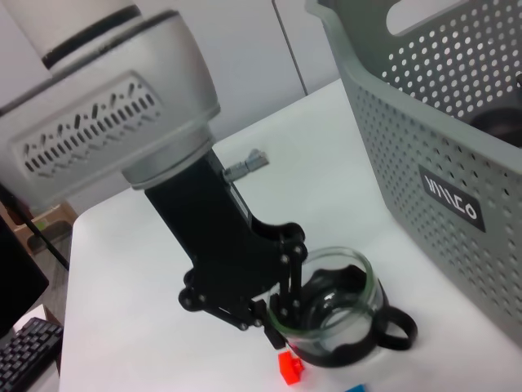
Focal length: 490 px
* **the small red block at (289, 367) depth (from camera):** 333 millimeters
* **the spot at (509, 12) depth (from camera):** 440 millimeters
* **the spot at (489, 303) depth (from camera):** 302 millimeters
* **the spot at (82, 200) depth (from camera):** 757 millimeters
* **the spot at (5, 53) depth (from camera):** 628 millimeters
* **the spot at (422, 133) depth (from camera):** 270 millimeters
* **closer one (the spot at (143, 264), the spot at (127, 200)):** the spot at (143, 264)
